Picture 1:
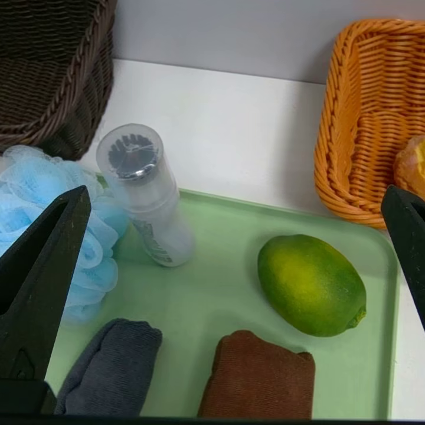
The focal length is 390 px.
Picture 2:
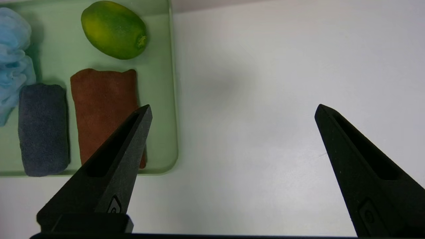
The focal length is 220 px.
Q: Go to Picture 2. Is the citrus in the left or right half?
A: left
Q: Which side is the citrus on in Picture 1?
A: right
